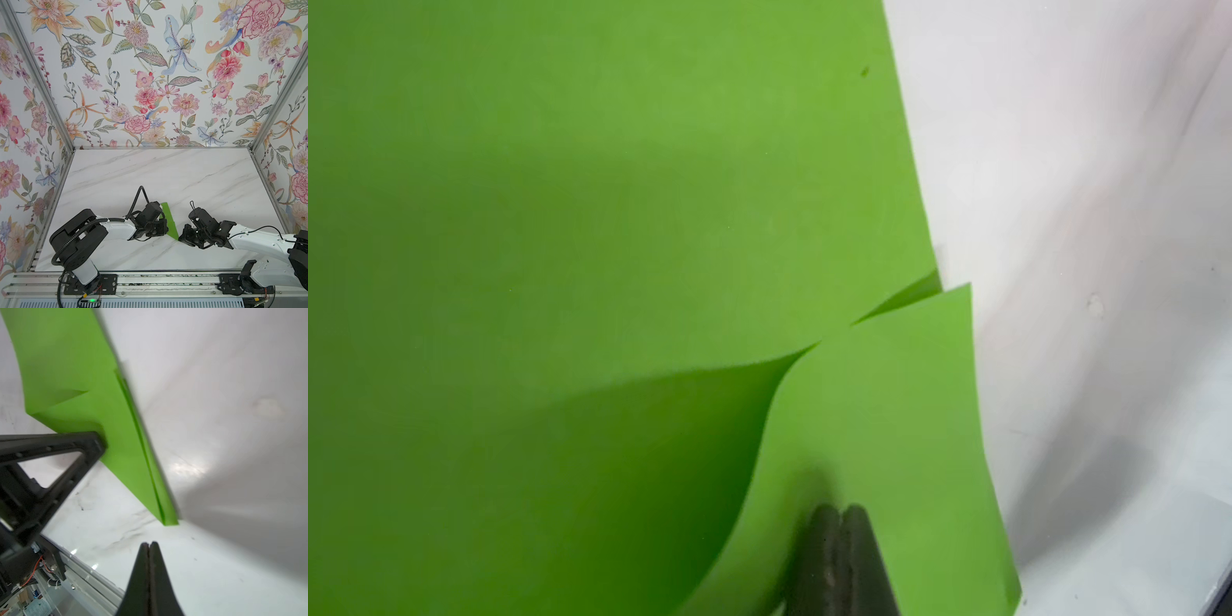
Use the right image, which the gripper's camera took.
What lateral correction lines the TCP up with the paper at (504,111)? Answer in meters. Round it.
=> 0.04 m left
